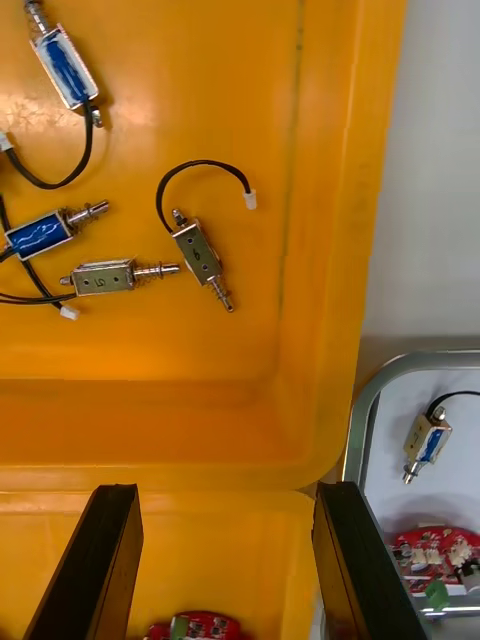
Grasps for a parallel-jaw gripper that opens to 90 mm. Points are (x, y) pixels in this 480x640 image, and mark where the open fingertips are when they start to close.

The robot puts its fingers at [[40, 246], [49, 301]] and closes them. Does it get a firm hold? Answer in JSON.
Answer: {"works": false, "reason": "misses"}

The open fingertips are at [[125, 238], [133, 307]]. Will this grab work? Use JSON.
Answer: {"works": true}

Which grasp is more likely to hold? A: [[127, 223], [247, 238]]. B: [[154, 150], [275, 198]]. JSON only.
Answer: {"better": "A", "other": "blocked"}

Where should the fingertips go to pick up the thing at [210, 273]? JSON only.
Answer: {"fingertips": [[174, 279], [240, 154]]}

